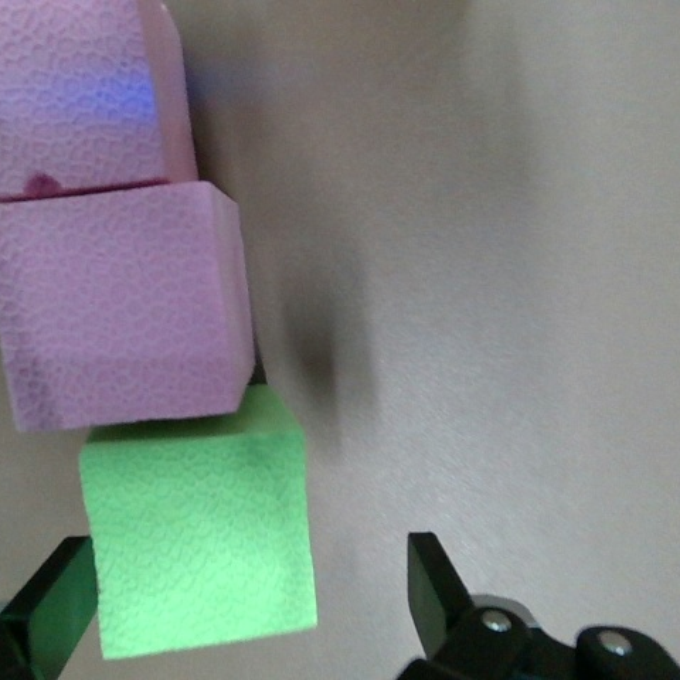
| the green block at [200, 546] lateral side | Left. |
